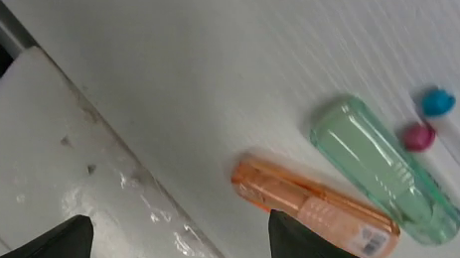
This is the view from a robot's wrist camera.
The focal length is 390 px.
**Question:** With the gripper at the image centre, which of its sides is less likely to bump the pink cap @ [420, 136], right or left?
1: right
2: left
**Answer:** 2

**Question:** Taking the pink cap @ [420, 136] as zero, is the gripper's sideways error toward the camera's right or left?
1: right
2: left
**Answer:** 2

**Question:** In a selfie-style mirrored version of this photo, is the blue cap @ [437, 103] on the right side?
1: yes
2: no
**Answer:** 2

